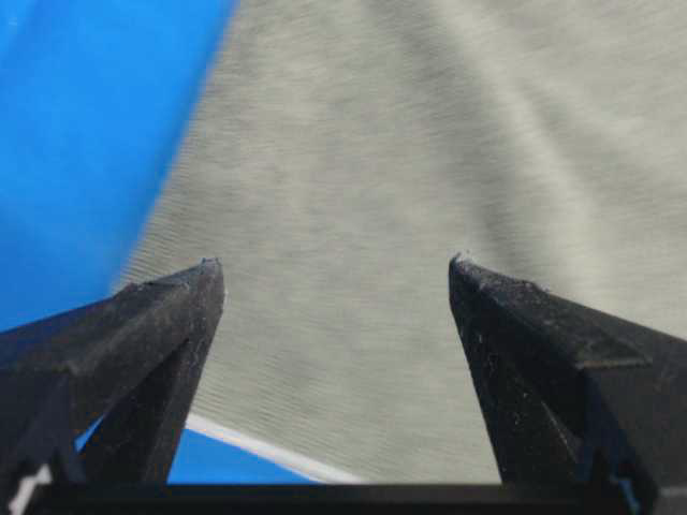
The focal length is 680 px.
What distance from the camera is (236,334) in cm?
24.6

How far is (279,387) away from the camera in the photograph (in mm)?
244

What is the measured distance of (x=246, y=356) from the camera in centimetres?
24.5

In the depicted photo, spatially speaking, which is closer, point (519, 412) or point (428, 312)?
point (519, 412)

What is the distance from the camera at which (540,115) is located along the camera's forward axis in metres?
0.277

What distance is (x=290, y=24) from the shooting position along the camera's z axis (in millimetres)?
273

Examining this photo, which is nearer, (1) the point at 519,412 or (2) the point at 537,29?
(1) the point at 519,412

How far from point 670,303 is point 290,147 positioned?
0.529 ft

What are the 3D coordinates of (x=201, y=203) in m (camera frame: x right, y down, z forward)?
(-0.049, -0.019, 0.255)

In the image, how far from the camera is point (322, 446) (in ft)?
0.793

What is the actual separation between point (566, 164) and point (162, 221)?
0.525 feet

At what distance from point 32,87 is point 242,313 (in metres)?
0.118

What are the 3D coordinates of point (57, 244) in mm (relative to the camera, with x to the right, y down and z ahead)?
(-100, -3, 249)

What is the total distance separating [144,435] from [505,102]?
8.18 inches

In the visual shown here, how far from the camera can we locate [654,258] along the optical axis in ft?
0.889

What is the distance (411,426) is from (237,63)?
0.154 meters

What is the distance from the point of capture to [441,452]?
247 millimetres

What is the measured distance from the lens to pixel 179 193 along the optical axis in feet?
0.839

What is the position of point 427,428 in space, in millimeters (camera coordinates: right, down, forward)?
(35, 64, 249)
